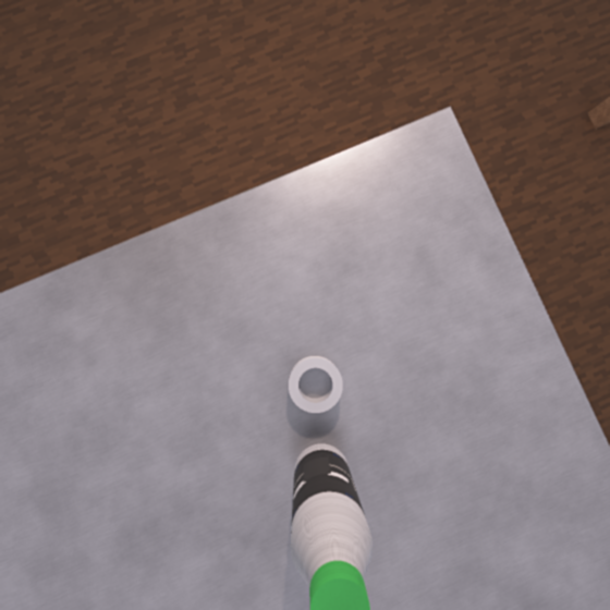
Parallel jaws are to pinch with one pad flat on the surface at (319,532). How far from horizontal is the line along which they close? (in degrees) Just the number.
23

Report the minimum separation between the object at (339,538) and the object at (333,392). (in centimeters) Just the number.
3.4

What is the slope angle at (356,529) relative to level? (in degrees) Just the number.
67

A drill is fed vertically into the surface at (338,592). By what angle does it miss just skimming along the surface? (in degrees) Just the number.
90

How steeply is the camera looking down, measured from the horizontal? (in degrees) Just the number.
87

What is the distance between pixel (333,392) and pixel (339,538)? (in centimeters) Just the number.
12.7

